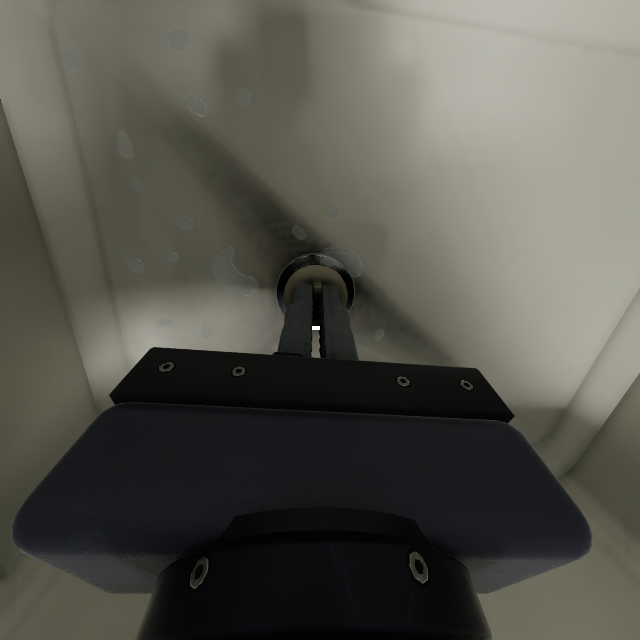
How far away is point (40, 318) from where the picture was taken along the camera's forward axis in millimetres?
142

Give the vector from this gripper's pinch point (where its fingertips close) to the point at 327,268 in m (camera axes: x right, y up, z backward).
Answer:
(0.008, 0.020, 0.002)

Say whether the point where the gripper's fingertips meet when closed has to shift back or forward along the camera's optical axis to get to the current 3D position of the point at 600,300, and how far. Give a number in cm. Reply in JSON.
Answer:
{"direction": "forward", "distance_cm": 2.3}

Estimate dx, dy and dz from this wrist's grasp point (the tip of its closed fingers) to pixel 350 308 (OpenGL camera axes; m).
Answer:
(0.026, -0.007, -0.018)

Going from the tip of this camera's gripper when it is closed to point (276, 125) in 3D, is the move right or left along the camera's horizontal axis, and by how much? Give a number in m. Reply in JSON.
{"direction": "left", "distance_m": 0.023}

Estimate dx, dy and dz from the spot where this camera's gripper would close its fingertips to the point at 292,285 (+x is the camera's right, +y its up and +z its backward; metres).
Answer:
(-0.017, 0.008, -0.001)

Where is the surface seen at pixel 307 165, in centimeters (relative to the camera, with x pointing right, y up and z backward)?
(-0.8, 9.6, -14.6)

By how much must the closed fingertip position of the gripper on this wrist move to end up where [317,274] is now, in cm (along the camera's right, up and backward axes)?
(0.1, 1.6, 0.1)

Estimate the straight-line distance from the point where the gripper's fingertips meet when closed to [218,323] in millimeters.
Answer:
81

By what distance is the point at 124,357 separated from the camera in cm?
19.0

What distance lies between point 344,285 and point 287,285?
40mm

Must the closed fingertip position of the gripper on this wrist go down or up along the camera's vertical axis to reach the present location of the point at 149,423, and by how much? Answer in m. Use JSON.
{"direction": "down", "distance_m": 0.039}

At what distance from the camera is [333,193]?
0.152m

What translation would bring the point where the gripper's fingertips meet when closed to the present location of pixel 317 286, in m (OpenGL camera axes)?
(0.001, 0.006, 0.013)

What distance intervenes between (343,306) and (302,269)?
0.130 feet

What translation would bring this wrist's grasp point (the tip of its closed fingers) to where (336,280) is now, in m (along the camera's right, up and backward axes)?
(0.014, 0.012, -0.001)

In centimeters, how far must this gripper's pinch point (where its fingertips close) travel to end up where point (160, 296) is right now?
11.6

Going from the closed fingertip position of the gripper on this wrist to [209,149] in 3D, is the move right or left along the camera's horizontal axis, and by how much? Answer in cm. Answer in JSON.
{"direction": "left", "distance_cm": 6.4}

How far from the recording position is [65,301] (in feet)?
0.509

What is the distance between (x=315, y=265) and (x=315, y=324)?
4.4cm
